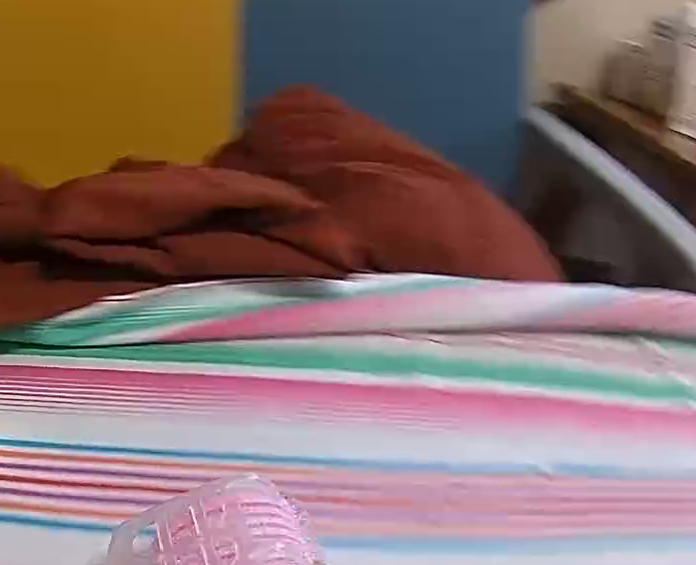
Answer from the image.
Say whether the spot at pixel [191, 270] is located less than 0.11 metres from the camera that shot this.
No

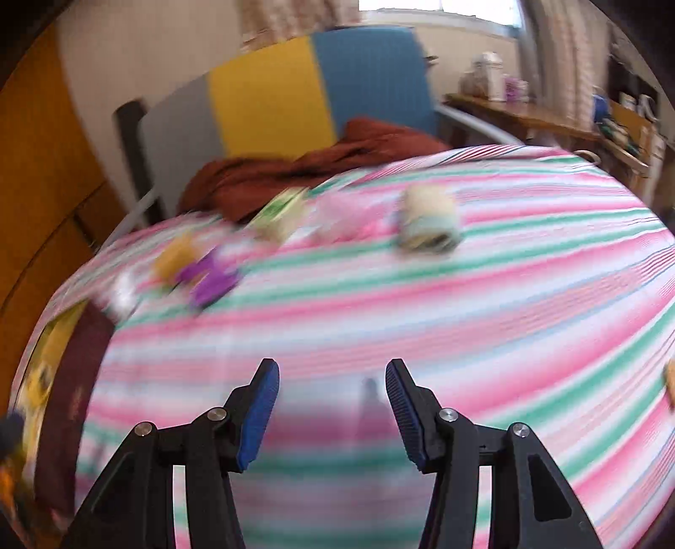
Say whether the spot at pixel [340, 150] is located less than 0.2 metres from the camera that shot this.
No

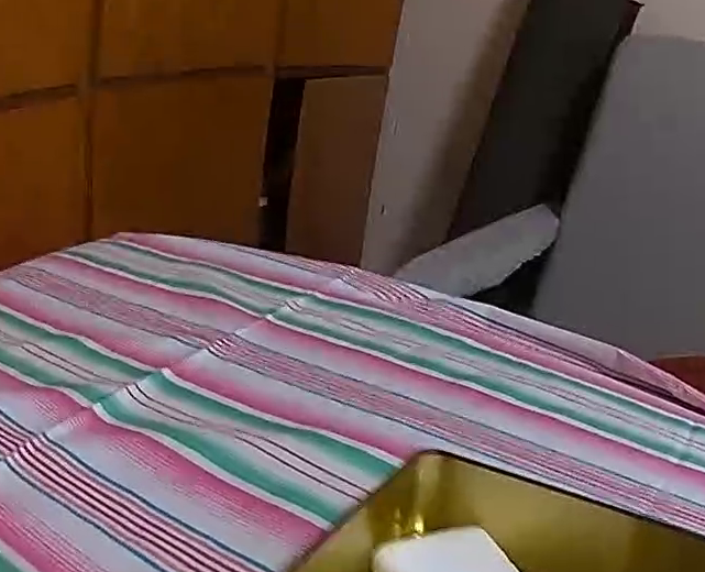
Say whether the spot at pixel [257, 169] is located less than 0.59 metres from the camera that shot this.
No

